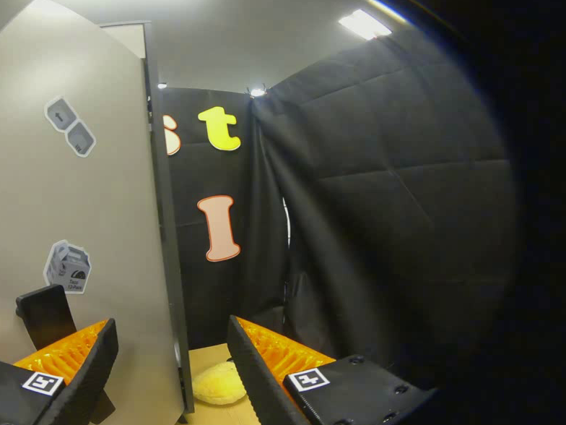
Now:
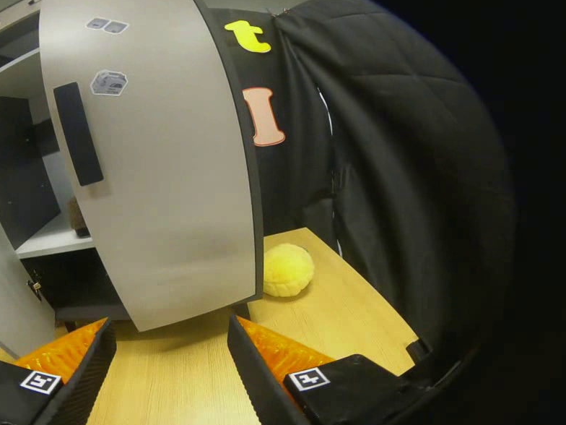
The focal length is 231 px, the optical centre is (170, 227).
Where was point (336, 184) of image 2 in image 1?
[289, 292]
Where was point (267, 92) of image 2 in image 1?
[227, 200]
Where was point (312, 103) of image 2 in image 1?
[273, 209]
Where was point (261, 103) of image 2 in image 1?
[220, 214]
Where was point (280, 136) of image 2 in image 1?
[235, 250]
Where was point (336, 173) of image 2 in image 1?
[289, 280]
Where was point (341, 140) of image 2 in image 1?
[297, 248]
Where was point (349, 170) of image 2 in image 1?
[304, 278]
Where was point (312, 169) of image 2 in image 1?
[264, 277]
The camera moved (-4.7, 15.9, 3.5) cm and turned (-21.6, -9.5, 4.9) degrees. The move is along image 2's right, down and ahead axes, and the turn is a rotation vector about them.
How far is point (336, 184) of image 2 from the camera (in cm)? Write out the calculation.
Match in image 1: (289, 292)
Lens distortion: too large to triangulate
Depth ≈ 85.9 cm
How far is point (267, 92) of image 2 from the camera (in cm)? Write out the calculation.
Match in image 1: (227, 200)
Lens distortion: too large to triangulate
Depth ≈ 80.2 cm
